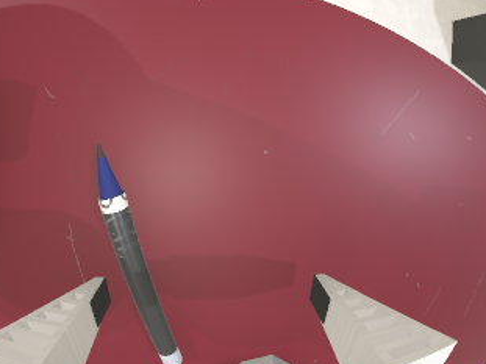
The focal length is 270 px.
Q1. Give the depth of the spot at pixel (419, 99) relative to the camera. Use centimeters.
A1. 12.2cm

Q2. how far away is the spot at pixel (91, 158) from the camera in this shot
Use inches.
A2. 4.4in

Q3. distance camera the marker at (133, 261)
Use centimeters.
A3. 11.4cm

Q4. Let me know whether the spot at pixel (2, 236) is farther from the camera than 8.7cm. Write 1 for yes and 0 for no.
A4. 1

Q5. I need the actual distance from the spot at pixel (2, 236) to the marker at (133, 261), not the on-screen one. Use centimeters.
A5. 9.7cm

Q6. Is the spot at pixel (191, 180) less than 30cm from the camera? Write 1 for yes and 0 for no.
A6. 1

